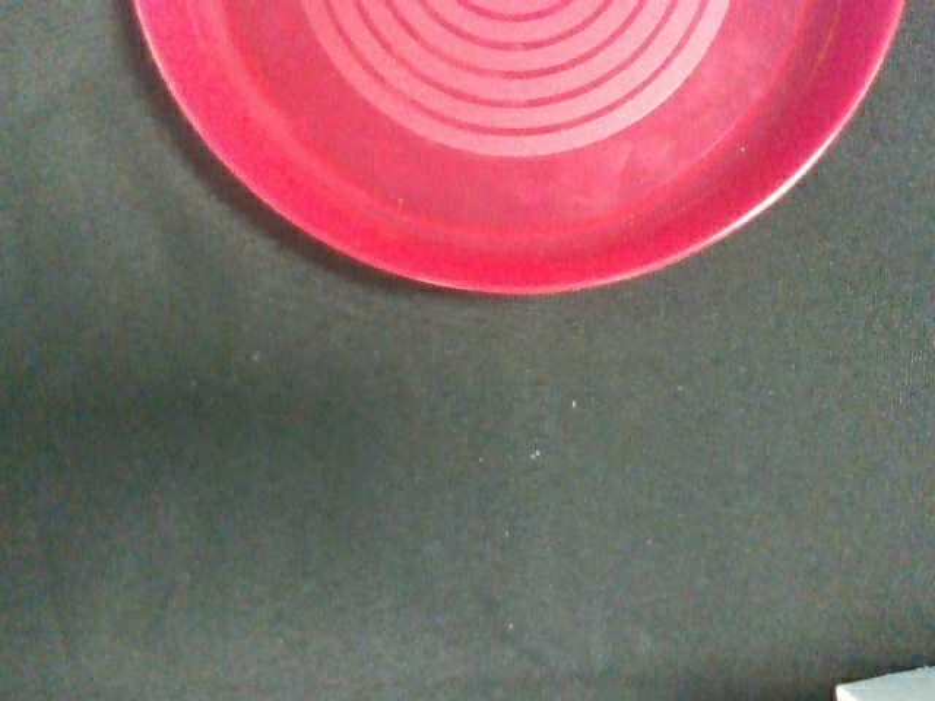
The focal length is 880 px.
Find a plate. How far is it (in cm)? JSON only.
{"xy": [512, 161], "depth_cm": 22.5}
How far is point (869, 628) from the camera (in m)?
0.23
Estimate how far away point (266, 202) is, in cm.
21.3
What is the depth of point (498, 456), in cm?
23.1
